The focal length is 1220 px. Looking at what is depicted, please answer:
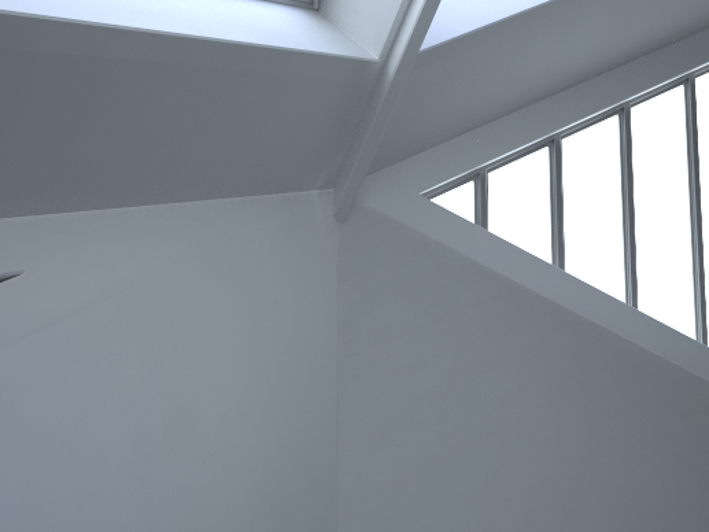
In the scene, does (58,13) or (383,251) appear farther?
(383,251)

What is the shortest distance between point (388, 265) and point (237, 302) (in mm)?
3272

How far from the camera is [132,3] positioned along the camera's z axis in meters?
10.7

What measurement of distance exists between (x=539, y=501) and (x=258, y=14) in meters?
7.60

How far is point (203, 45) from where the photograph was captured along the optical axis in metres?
11.1

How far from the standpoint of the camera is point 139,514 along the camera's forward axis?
11.3 m

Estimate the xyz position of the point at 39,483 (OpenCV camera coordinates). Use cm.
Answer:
(-263, 182, 1012)

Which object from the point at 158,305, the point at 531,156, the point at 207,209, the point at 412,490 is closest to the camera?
the point at 158,305

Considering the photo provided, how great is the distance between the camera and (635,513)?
1687 cm

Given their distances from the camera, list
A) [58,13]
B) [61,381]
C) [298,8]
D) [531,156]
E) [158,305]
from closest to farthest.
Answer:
[58,13] → [61,381] → [158,305] → [298,8] → [531,156]

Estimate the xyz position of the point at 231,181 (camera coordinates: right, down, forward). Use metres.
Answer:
(-1.35, -0.92, 13.46)

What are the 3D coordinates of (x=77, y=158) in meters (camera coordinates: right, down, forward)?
(-2.41, -0.93, 10.74)

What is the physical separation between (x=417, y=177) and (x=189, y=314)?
5134 mm

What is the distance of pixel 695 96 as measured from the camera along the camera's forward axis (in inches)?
772

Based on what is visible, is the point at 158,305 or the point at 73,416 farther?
the point at 158,305

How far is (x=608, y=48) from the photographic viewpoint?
1778 cm

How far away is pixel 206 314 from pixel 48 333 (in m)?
2.59

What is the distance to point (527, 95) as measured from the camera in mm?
17352

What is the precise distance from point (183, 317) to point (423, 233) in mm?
4987

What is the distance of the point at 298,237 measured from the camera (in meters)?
14.9

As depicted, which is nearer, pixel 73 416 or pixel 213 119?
pixel 73 416

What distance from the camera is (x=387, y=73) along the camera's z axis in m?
14.5

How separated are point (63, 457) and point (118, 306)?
162 cm
